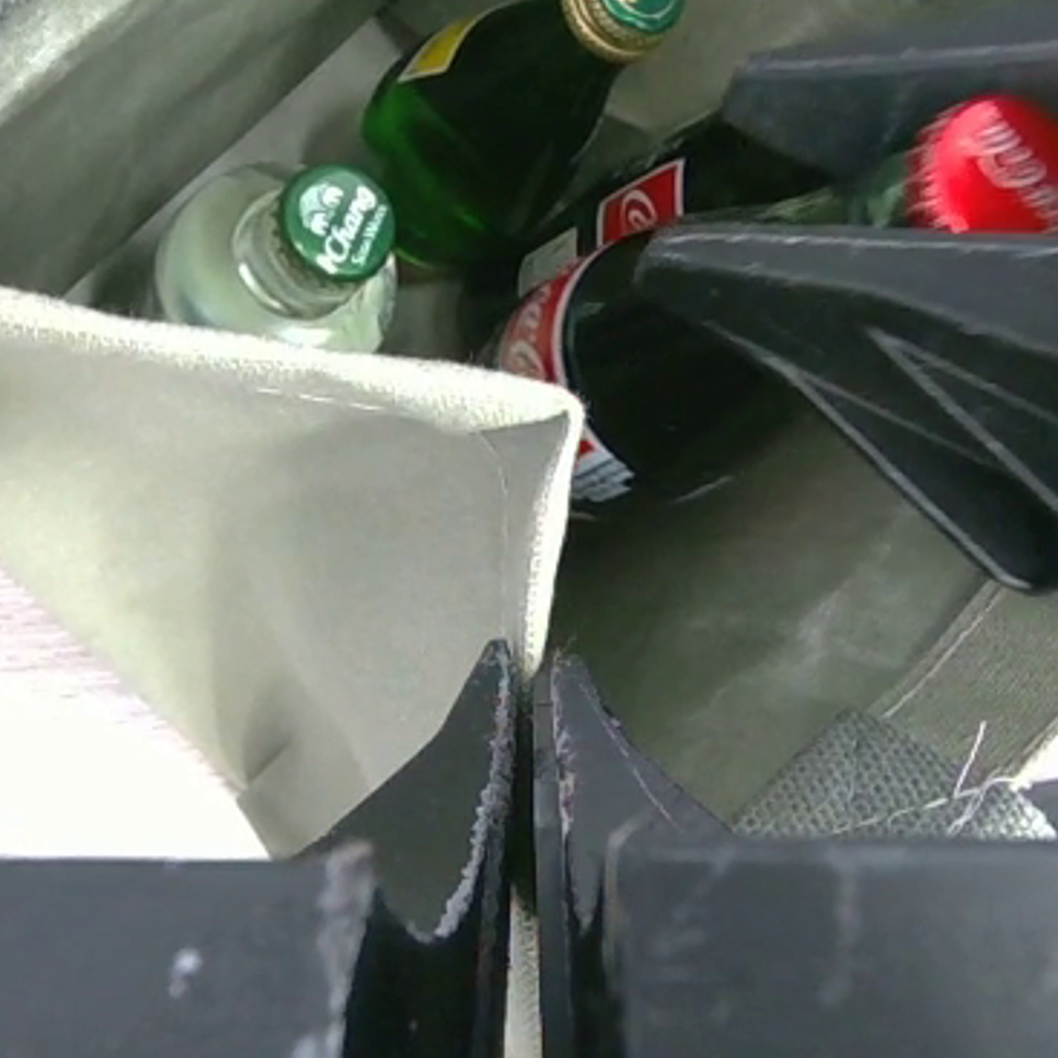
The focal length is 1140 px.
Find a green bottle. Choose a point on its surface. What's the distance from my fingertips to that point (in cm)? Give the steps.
Where the fingertips would meet: at (533, 678), depth ≈ 14.9 cm
Green bottle: at (482, 116), depth ≈ 31.7 cm
Ahead = object depth - fingertip depth = 31.7 - 14.9 = 16.8 cm
Right of the fingertips ≈ -1.8 cm
Down from the fingertips ≈ -13.7 cm
Total distance = √(ahead² + right² + down²) = √(16.8² + (-1.8)² + (-13.7)²) = 21.8 cm
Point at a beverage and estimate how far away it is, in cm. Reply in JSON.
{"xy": [278, 252], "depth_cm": 25.4}
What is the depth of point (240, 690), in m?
0.37
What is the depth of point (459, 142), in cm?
32.8
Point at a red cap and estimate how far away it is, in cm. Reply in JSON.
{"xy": [1001, 165], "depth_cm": 14.7}
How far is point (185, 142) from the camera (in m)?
0.32
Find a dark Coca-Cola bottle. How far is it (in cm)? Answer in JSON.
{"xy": [681, 405], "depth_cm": 25.7}
